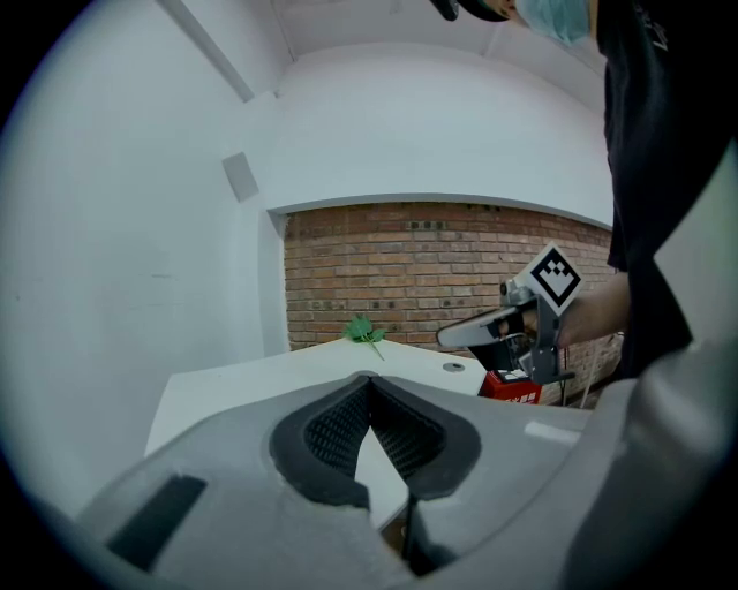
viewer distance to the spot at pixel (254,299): 740 millimeters
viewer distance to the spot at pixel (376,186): 727 millimeters
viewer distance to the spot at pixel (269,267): 820 millimeters
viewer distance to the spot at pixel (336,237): 904 millimeters
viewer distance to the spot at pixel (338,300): 910 millimeters
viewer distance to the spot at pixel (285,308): 933 millimeters
